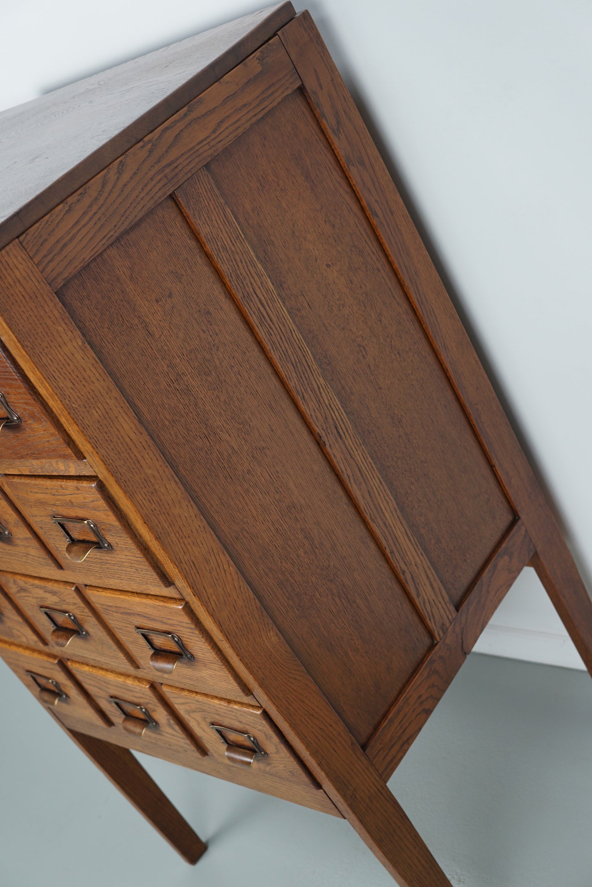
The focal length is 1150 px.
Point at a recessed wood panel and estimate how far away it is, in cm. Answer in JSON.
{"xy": [249, 462], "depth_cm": 120.9}
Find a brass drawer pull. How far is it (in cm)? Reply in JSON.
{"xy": [82, 544], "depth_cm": 123.5}
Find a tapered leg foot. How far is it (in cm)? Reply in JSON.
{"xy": [142, 794], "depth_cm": 181.5}
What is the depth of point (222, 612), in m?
1.179
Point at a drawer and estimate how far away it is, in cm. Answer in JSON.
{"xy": [167, 643], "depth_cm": 127.5}
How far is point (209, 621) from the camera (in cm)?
117.8
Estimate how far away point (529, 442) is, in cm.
156.8
